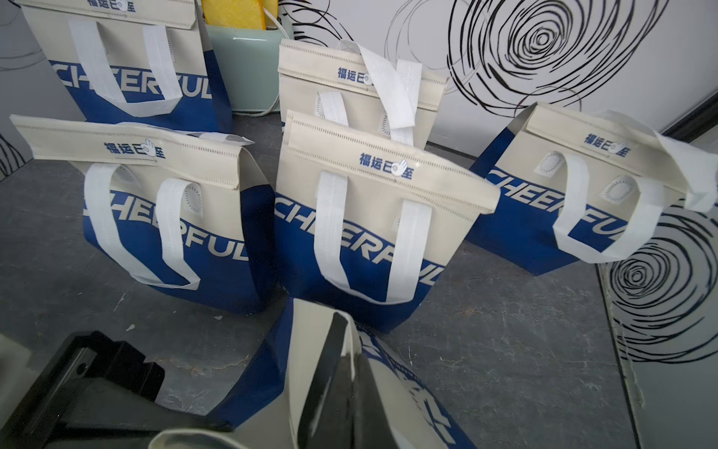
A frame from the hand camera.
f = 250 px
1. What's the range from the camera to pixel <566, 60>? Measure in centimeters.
It's roughly 47.4 centimeters from the lens.
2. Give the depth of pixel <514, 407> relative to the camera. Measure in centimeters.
Depth: 36.8 centimeters.
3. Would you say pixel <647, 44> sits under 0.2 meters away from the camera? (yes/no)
no
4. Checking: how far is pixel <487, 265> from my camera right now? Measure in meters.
Somewhere near 0.480 meters.
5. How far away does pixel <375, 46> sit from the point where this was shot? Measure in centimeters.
It's about 55.9 centimeters away.
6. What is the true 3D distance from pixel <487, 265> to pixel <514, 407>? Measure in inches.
It comes to 8.3 inches.
